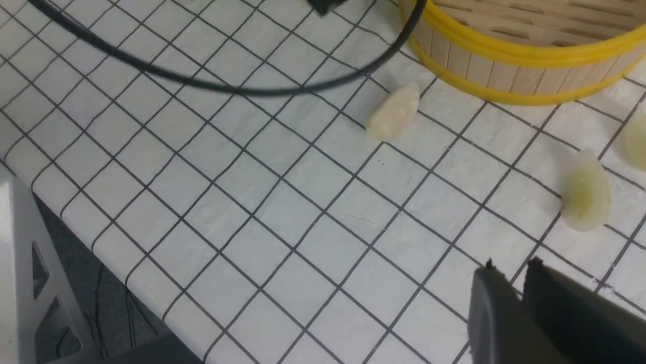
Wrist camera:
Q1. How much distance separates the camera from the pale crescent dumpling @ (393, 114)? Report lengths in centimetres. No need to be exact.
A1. 39 cm.

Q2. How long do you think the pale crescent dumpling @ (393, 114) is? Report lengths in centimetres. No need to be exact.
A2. 6 cm.

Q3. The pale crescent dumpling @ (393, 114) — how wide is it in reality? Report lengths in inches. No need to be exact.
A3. 1 in.

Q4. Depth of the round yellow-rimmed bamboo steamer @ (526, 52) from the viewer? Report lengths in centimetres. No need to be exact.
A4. 33 cm.

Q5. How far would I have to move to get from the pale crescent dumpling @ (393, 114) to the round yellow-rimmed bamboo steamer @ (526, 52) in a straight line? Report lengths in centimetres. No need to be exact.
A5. 11 cm.

